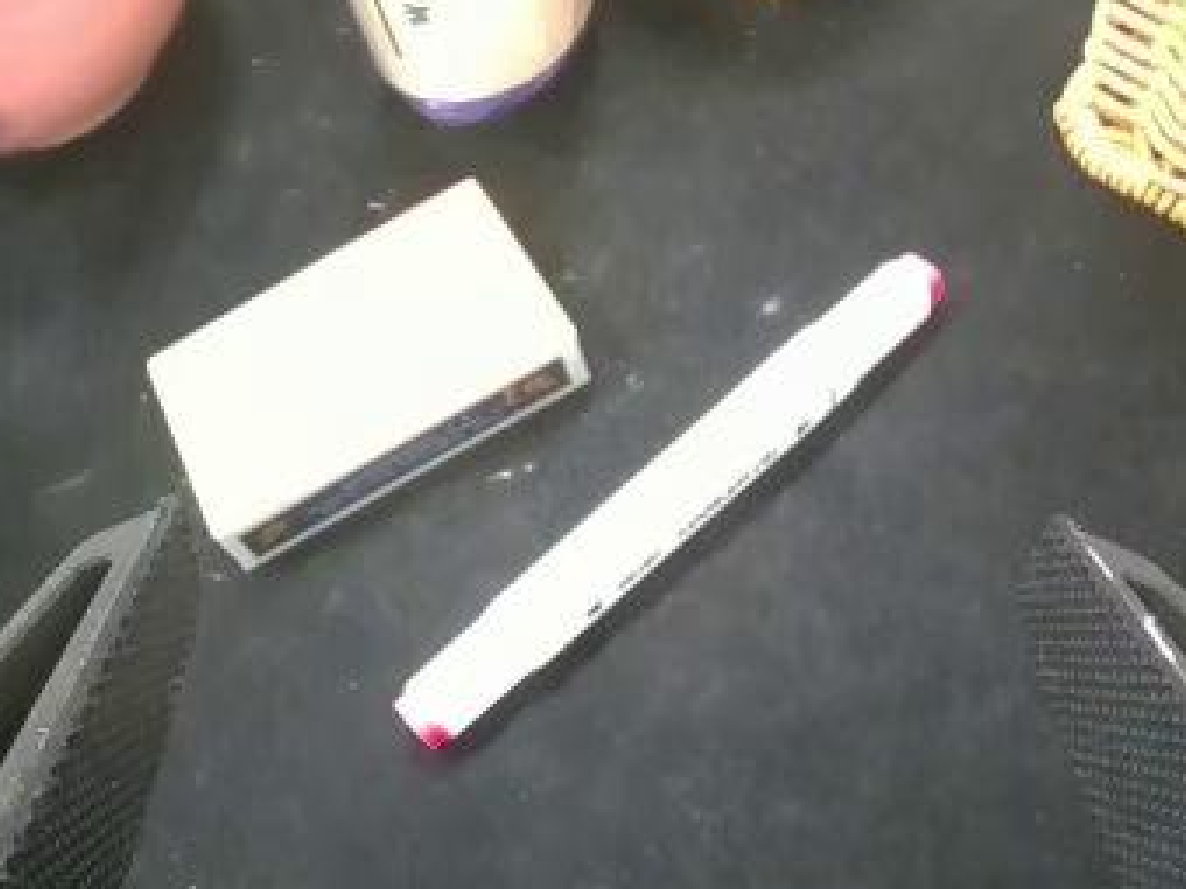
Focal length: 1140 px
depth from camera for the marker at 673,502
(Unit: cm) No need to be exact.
24

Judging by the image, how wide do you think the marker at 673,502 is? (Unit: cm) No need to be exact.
2

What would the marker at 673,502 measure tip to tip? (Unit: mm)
150

